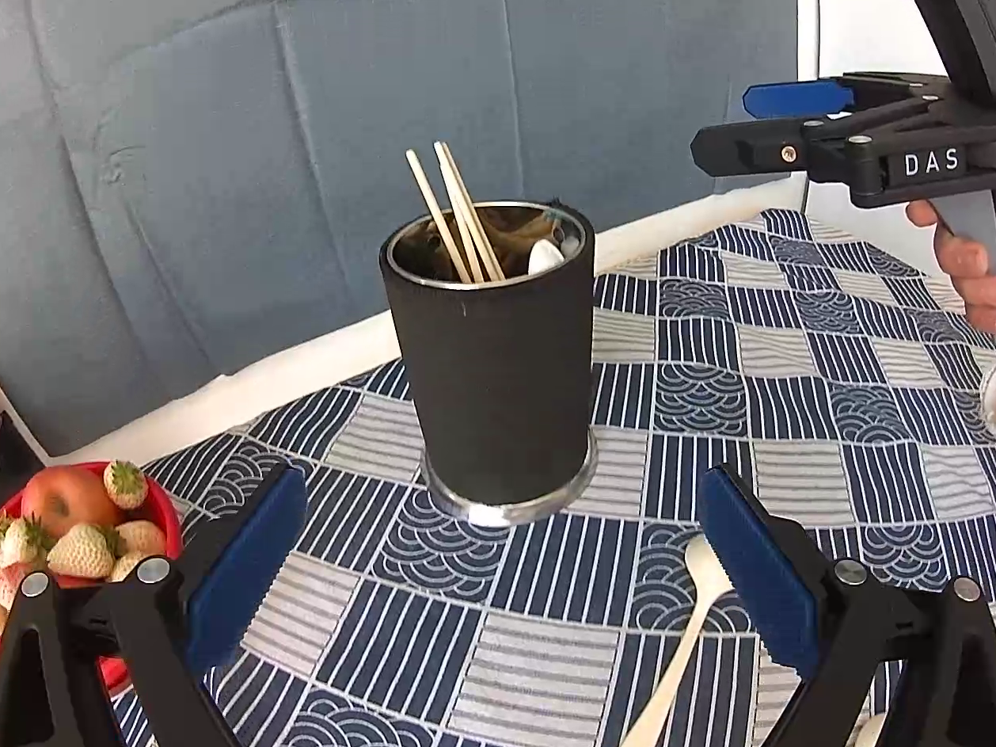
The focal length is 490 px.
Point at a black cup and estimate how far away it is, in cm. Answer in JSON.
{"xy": [499, 360], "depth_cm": 21.5}
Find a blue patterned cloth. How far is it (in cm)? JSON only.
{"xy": [428, 679], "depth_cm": 19.9}
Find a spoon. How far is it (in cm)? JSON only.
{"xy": [709, 578], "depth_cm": 21.9}
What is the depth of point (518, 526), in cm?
27.6
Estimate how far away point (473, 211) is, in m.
0.27
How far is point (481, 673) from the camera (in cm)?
20.1
